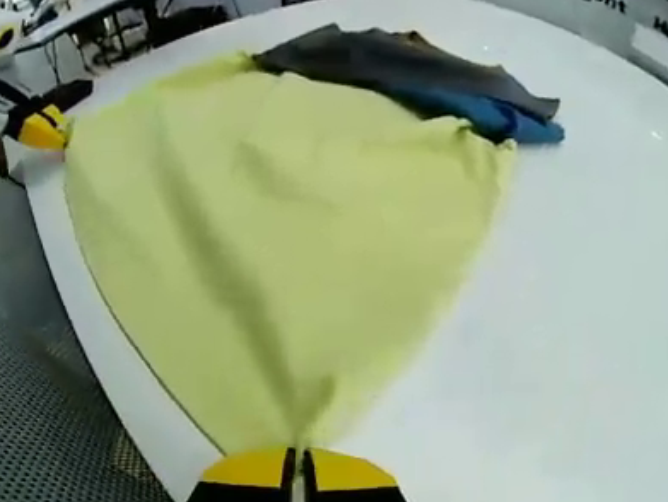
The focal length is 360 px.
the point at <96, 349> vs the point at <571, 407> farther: point at <96, 349>
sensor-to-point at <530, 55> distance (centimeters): 45.6
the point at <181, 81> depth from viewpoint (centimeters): 33.7
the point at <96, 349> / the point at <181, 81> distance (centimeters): 30.7
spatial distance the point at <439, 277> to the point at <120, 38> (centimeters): 453.4
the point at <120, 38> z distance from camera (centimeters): 307.9
